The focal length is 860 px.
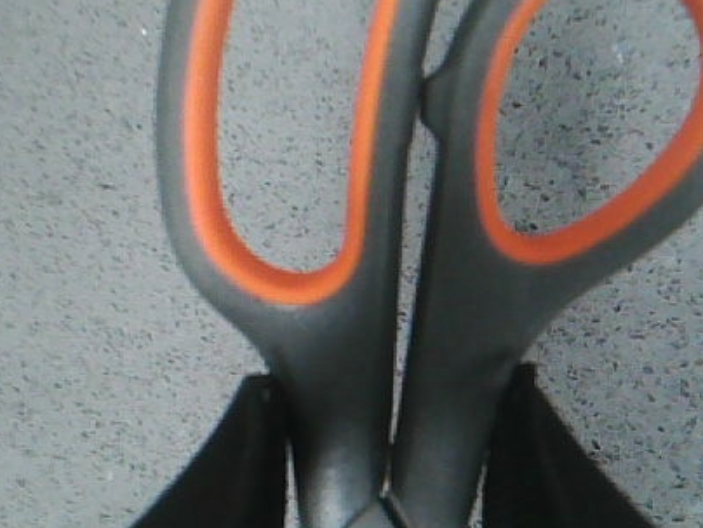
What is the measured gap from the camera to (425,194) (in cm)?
30.5

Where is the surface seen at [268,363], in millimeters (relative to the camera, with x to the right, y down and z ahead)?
(-12, 14, 128)

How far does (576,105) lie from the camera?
0.923 ft

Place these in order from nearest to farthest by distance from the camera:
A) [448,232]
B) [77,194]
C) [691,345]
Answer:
1. [448,232]
2. [691,345]
3. [77,194]

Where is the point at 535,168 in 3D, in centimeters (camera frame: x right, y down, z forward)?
(6.3, -3.3, 28.8)

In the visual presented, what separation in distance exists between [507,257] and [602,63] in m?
0.179

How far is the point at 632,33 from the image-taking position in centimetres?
27.3

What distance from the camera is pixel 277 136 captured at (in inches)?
12.98

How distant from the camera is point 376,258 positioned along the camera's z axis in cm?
12.3

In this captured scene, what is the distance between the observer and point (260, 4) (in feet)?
1.083

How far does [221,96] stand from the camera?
0.339m

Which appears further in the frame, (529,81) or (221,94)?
(221,94)

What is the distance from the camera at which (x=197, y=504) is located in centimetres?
8.5

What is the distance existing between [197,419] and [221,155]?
105 mm

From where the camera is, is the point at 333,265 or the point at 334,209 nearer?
the point at 333,265

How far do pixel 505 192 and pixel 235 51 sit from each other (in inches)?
4.83

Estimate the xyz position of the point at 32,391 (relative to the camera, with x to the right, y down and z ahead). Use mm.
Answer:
(-137, 54, 384)

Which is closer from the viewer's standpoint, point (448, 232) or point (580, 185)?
point (448, 232)

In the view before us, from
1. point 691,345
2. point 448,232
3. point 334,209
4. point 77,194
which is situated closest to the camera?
point 448,232

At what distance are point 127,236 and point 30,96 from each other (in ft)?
0.261

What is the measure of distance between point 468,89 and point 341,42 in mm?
209

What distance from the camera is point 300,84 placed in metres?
0.324

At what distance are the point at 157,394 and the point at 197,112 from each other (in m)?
0.256
